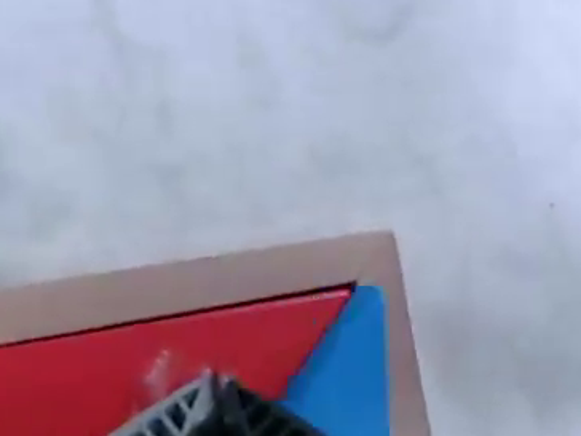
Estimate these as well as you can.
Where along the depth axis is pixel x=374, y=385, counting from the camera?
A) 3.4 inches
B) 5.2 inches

B)

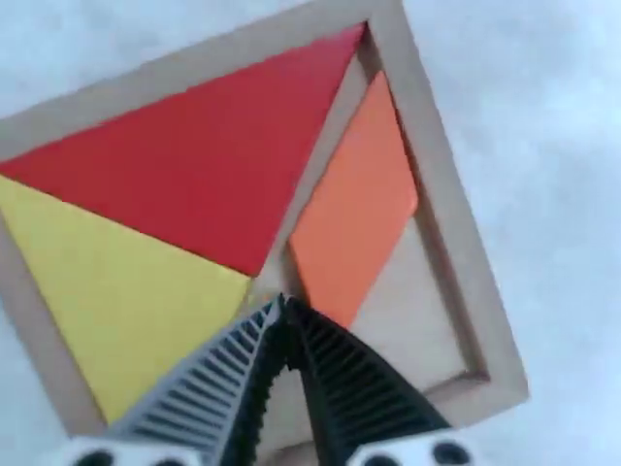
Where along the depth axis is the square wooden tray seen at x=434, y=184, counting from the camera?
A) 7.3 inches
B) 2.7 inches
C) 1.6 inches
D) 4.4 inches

D)

